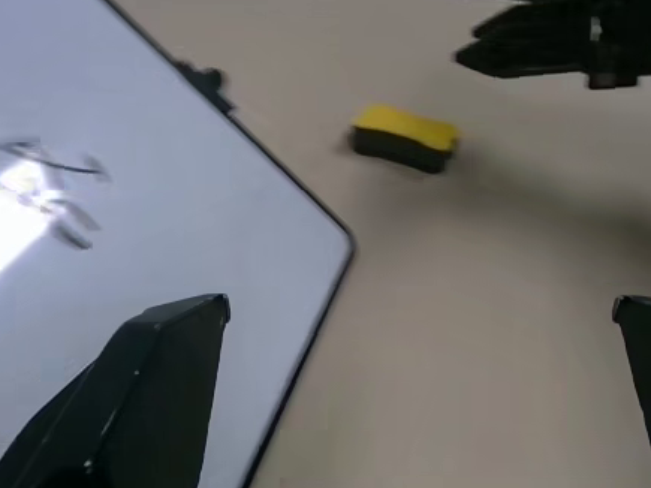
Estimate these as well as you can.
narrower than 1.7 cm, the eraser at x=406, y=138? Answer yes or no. no
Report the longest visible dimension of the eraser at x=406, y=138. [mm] Probably 68 mm.
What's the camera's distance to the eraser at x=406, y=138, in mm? The eraser at x=406, y=138 sits about 377 mm away.
